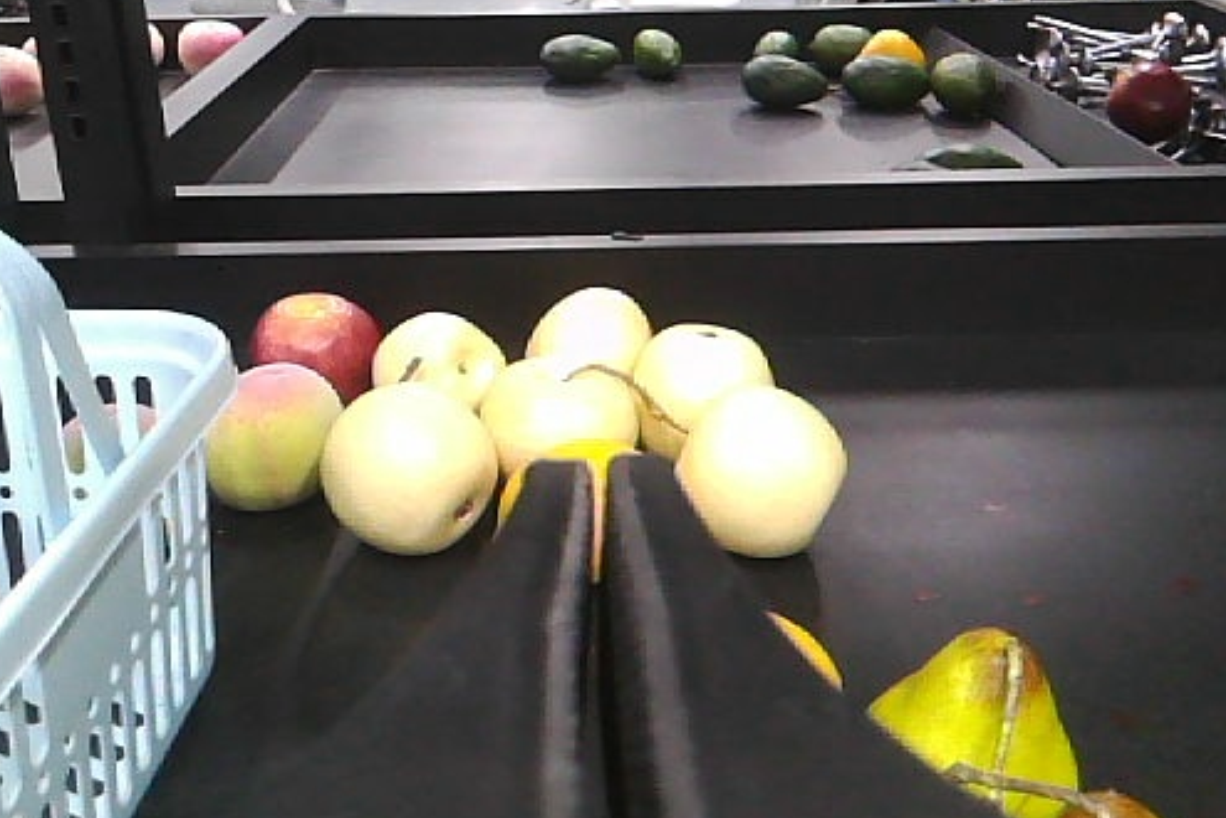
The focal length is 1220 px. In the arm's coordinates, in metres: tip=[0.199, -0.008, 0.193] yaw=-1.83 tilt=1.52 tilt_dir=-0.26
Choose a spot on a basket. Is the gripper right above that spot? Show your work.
Basket: at (8, 625)
Spot straight below the gripper: below the picture
Error right in the picture ≈ -0.147 m
Error up in the picture ≈ 0.161 m
Picture right, in the arm's axes = (cos(yaw), sin(yaw)) = (cos(-1.83), sin(-1.83)) = (-0.256, -0.967)
Picture up, in the arm's axes = (-sin(yaw), cos(yaw)) = (0.967, -0.256)
Move = error right × picture right + error up × picture up = -0.147 × (-0.256, -0.967) + 0.161 × (0.967, -0.256) = (0.193, 0.101) m
New position = tip + move = (0.199, -0.008) + (0.193, 0.101) = (0.392, 0.093) m
Distance to move = √(0.193² + 0.101²) = 0.218 m
Lined up (within 0.02 m)? 0.218 ≥ 0.02, so no
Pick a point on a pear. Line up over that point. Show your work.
Pear: at (977, 707)
Spot straight below the gripper: below the picture
Error right in the picture ≈ 0.134 m
Error up in the picture ≈ 0.205 m
Picture right, in the arm's axes = (cos(yaw), sin(yaw)) = (cos(-1.83), sin(-1.83)) = (-0.256, -0.967)
Picture up, in the arm's axes = (-sin(yaw), cos(yaw)) = (0.967, -0.256)
Move = error right × picture right + error up × picture up = 0.134 × (-0.256, -0.967) + 0.205 × (0.967, -0.256) = (0.164, -0.182) m
New position = tip + move = (0.199, -0.008) + (0.164, -0.182) = (0.363, -0.190) m
Distance to move = √(0.164² + (-0.182)²) = 0.245 m
Lined up already (within 0.02 m)? 0.245 ≥ 0.02, so no
